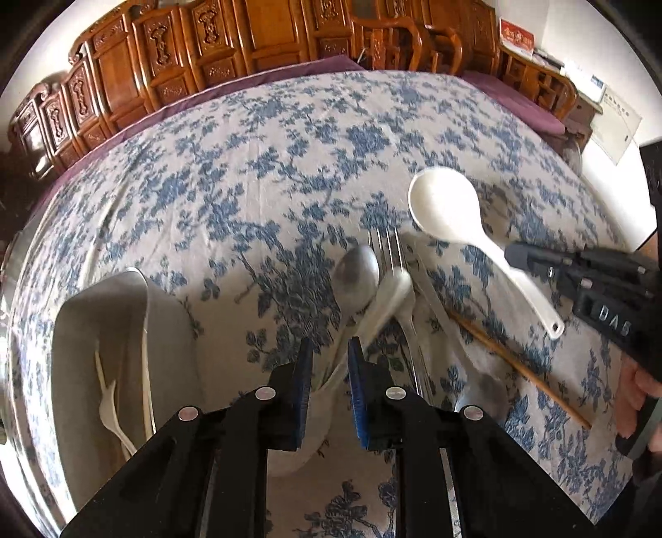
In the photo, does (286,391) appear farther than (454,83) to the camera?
No

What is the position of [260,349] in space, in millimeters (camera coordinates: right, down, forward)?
(-44, 43, 154)

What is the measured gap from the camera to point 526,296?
0.147 meters

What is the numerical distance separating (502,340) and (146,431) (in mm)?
261

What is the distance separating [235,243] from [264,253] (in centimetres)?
2.8

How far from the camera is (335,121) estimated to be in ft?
0.904

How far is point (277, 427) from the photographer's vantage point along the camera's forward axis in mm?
67

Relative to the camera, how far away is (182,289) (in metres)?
0.176

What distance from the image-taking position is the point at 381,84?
34.6 centimetres

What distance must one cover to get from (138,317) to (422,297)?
0.213 meters

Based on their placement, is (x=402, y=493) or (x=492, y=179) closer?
(x=402, y=493)

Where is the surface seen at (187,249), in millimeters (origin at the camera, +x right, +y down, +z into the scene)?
(-123, -27, 193)

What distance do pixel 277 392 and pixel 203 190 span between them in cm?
22.9

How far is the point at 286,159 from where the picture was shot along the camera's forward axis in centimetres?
24.0

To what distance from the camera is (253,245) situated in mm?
190

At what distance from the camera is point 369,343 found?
15.2 cm

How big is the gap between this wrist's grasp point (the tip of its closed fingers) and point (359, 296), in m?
0.048

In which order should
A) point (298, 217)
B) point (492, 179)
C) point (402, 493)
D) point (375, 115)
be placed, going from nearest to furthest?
point (402, 493)
point (298, 217)
point (492, 179)
point (375, 115)

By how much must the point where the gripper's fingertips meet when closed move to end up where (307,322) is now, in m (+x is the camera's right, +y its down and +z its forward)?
(-0.014, -0.009, 0.030)

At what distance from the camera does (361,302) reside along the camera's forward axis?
165 mm

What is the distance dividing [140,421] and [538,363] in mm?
296

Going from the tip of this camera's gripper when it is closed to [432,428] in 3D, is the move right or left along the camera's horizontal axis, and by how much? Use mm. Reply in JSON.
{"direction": "right", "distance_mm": 30}

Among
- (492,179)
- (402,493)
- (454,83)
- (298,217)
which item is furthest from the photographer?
(454,83)

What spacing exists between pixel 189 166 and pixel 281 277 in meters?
0.208

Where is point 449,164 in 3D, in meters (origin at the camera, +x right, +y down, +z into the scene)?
(0.128, -0.126, 0.230)

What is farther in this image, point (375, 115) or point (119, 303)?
point (375, 115)

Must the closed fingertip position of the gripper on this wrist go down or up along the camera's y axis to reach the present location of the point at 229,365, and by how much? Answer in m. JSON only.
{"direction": "down", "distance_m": 0.019}
